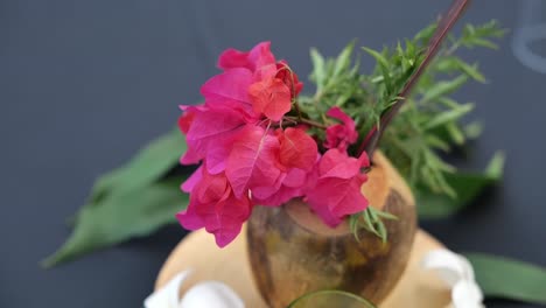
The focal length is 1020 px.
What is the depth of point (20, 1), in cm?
97.0
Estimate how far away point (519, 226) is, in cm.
75.1
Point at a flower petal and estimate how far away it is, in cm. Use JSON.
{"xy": [252, 160], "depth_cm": 49.4}
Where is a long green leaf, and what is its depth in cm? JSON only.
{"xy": [121, 218], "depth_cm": 73.3}
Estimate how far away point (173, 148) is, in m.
0.760
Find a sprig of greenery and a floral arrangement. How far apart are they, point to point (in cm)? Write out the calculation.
Sprig of greenery: pixel (414, 117), depth ≈ 63.6 cm
Floral arrangement: pixel (266, 147), depth ≈ 49.5 cm
Offset across the image ≈ 9.4 cm
Depth offset = 63.6 - 49.5 = 14.1 cm
Straight-line distance = √(offset across the image² + depth offset²) = √(9.4² + 14.1²) = 16.9 cm
